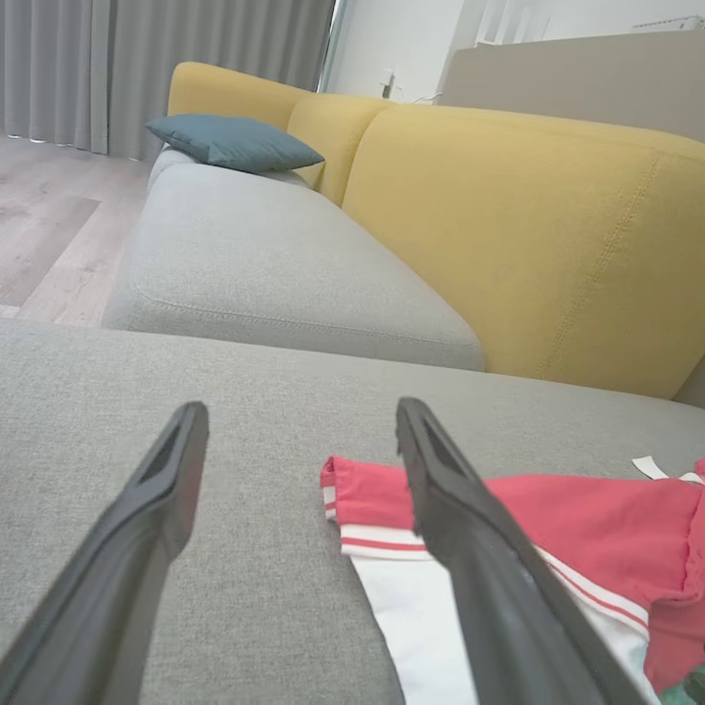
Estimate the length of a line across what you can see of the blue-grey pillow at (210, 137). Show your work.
Actual size ≈ 65.0 cm
Edges: (146, 124), (323, 160)
Apparent size = √((323 − 146)² + (160 − 124)²) = 181 px
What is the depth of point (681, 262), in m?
0.625
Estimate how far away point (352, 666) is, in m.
0.203
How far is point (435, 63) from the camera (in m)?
1.738
